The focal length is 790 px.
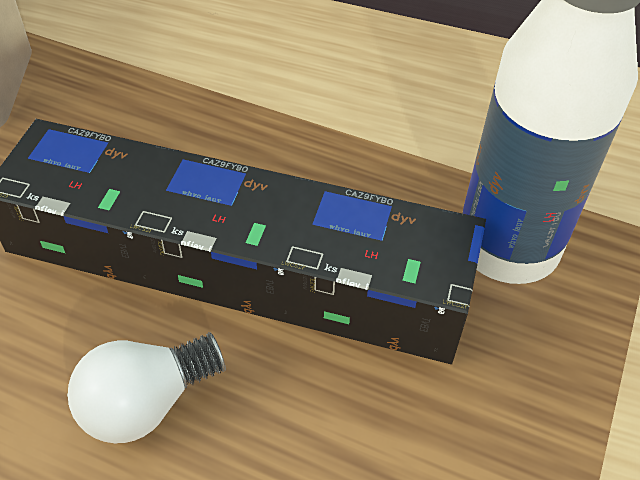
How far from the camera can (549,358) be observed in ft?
1.072

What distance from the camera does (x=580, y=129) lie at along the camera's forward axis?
0.277 m

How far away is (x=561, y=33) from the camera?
26.0cm

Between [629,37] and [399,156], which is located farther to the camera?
[399,156]

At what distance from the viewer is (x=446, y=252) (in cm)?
31.0

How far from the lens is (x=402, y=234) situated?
1.034ft

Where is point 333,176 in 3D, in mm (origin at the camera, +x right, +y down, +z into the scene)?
(7, -31, 388)

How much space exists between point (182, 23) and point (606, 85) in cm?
27.5

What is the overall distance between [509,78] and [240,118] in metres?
0.172

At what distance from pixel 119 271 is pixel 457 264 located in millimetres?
144

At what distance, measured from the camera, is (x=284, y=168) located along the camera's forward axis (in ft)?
1.282

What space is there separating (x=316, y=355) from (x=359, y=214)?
61mm

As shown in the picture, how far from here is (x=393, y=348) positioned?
0.326 metres

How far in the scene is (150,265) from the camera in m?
0.329

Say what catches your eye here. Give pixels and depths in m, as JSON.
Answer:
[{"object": "bulb", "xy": [136, 385], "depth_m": 0.277}]

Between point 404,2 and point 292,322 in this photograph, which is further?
point 404,2

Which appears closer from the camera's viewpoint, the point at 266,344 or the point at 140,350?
the point at 140,350

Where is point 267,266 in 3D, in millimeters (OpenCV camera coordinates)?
(-20, 10, 305)
